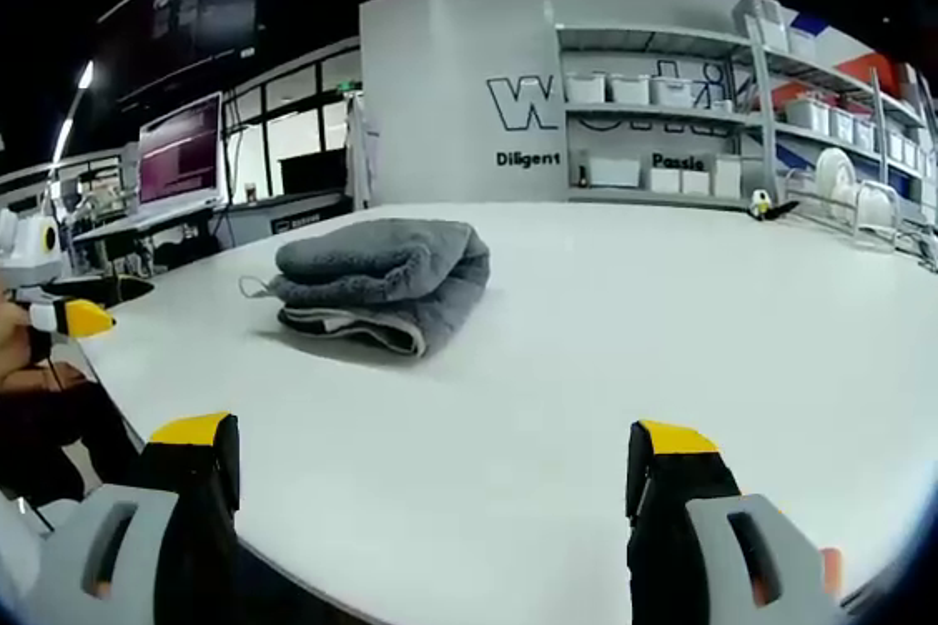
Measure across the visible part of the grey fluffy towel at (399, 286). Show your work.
True size ≈ 19.9 cm
Edges: (273, 280), (483, 291)
Size in the image = sqrt((483 - 273)^2 + (291 - 280)^2) = 210 px
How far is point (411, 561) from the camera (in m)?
0.101
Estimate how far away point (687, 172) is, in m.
1.882
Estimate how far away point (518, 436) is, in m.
0.169
